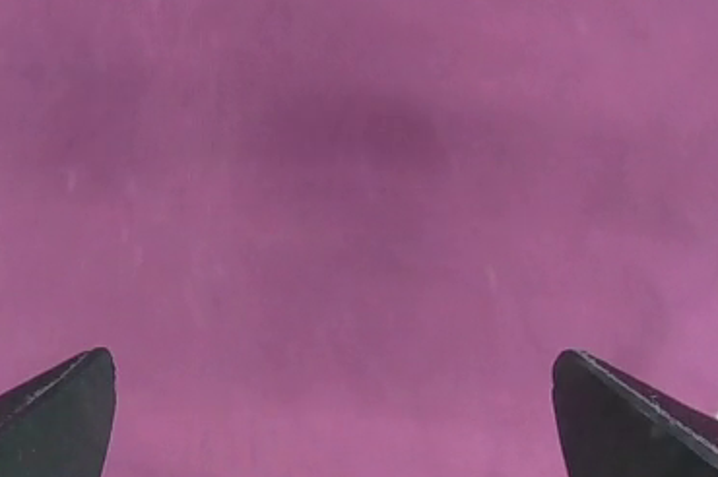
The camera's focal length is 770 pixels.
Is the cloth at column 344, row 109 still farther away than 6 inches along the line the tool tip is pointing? no
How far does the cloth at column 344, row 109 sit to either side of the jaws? right by 0.1 inches
